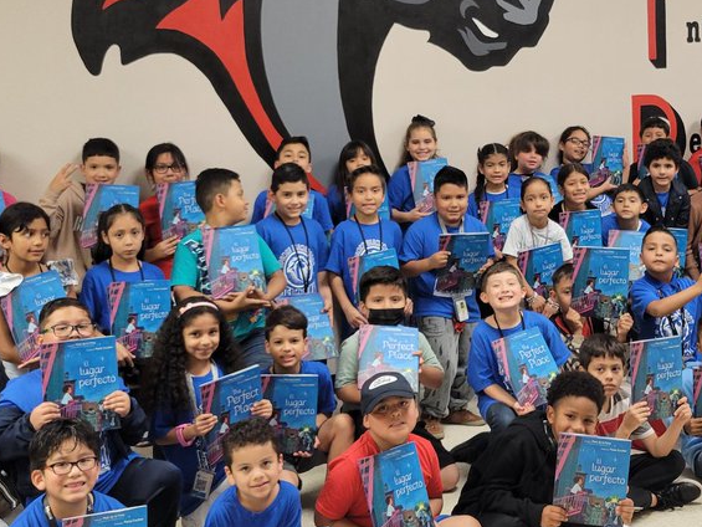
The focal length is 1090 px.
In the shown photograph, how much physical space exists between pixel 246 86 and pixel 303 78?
0.30 metres

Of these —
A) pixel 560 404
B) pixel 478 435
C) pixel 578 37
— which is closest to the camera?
pixel 560 404

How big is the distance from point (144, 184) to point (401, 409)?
2385 mm

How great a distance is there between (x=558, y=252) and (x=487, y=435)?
1184 millimetres

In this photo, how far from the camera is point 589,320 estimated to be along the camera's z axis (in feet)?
15.4

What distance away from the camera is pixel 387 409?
321 centimetres

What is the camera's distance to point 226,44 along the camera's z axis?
529 cm

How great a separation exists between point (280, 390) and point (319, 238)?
152 cm

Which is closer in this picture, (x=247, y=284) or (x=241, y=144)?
(x=247, y=284)

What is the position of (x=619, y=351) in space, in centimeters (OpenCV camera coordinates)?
(90, 30, 363)

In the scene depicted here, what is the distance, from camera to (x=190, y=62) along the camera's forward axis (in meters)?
5.22

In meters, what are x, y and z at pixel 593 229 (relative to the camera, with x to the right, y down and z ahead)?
(1.12, -0.16, 4.98)

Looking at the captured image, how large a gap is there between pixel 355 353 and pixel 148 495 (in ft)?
3.12

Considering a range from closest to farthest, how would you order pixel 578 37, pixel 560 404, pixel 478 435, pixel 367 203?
pixel 560 404, pixel 478 435, pixel 367 203, pixel 578 37

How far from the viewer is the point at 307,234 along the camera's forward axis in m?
4.83

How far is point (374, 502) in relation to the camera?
3.06 m

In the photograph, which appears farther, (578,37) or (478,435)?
(578,37)

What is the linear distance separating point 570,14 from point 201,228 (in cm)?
283

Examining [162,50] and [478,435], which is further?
[162,50]

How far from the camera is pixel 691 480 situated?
4.04m

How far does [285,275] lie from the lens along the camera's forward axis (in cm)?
455

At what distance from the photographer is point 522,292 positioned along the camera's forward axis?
13.4ft

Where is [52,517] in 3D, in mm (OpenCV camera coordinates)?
(-732, 625, 2831)
